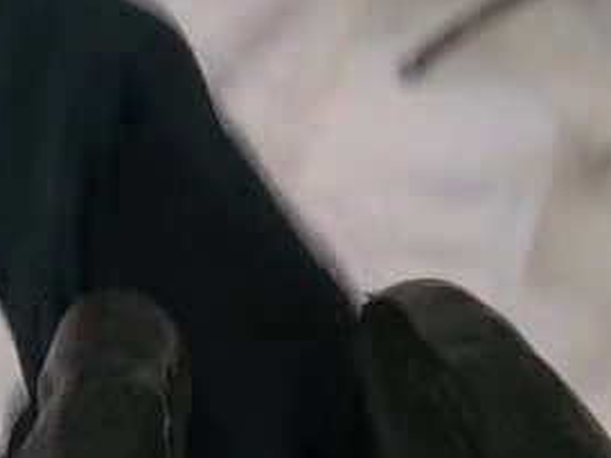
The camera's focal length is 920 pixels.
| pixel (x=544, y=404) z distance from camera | 7 cm |
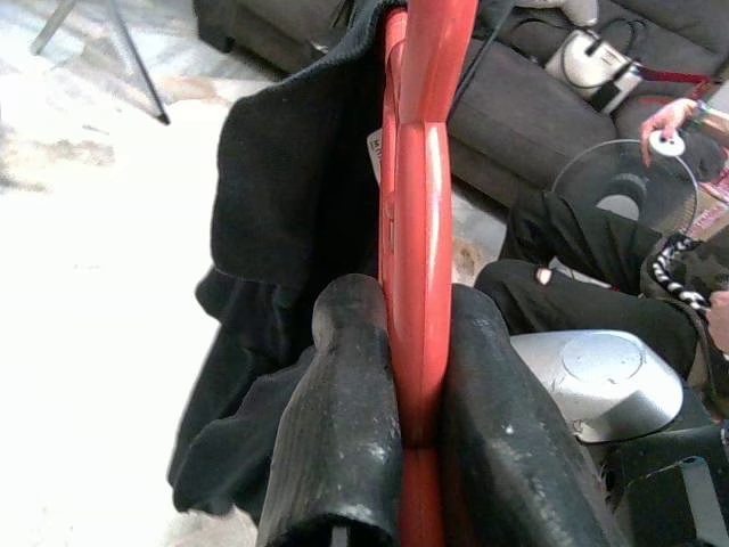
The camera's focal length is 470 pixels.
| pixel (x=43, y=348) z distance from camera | 83 cm |
